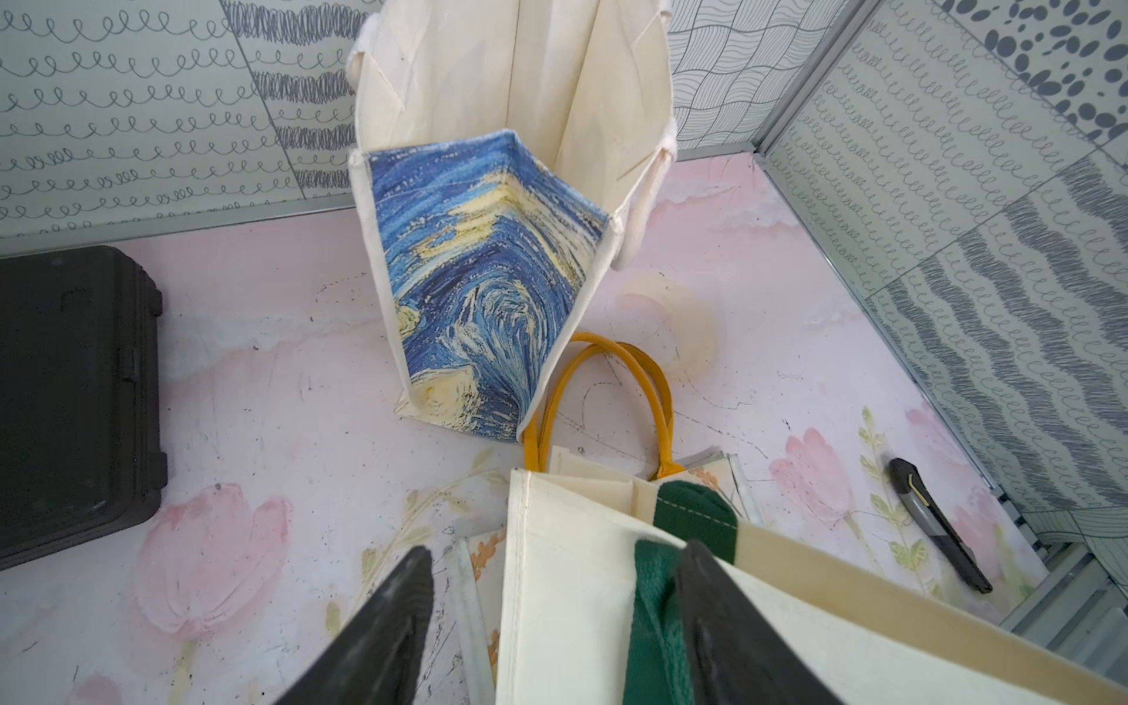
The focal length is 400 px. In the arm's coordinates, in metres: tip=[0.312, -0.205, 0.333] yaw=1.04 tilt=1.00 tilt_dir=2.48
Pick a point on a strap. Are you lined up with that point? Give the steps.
Strap: at (640, 363)
Spot straight below the gripper: (487, 580)
Error right in the picture ≈ 0.168 m
Error up in the picture ≈ 0.219 m
Picture right, in the arm's axes = (cos(yaw), sin(yaw)) = (cos(1.04), sin(1.04)) = (0.506, 0.862)
Picture up, in the arm's axes = (-sin(yaw), cos(yaw)) = (-0.862, 0.506)
Move = error right * picture right + error up * picture up = 0.168 * (0.506, 0.862) + 0.219 * (-0.862, 0.506) = (-0.104, 0.256) m
Goal = tip + move = (0.312, -0.205) + (-0.104, 0.256) = (0.208, 0.051) m
Length of the move = sqrt((-0.104)^2 + 0.256^2) = 0.276 m
Lined up (within 0.02 m)? 0.276 >= 0.02, so no
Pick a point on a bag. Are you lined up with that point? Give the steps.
Bag: at (511, 160)
Spot straight below the gripper: (487, 580)
Error right in the picture ≈ -0.017 m, ignoring height (the point only appears right of the landing spot because of the viewpoint)
Error up in the picture ≈ 0.173 m
Picture right, in the arm's axes = (cos(yaw), sin(yaw)) = (cos(1.04), sin(1.04)) = (0.506, 0.862)
Picture up, in the arm's axes = (-sin(yaw), cos(yaw)) = (-0.862, 0.506)
Move = error right * picture right + error up * picture up = -0.017 * (0.506, 0.862) + 0.173 * (-0.862, 0.506) = (-0.158, 0.073) m
Goal = tip + move = (0.312, -0.205) + (-0.158, 0.073) = (0.154, -0.132) m
Length of the move = sqrt((-0.158)^2 + 0.073^2) = 0.174 m
Lined up (within 0.02 m)? 0.174 >= 0.02, so no
